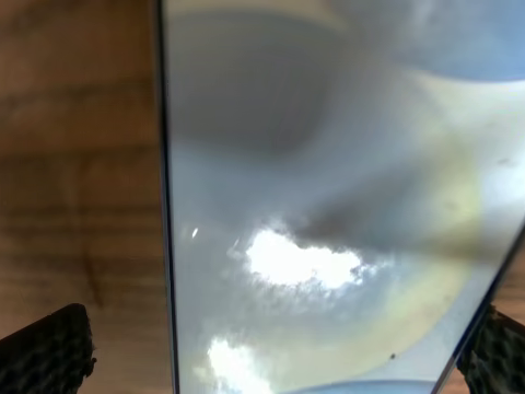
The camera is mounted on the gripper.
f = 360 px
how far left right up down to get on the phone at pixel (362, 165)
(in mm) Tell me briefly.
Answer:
Move 21 mm right and 46 mm up to align with the phone at pixel (362, 165).
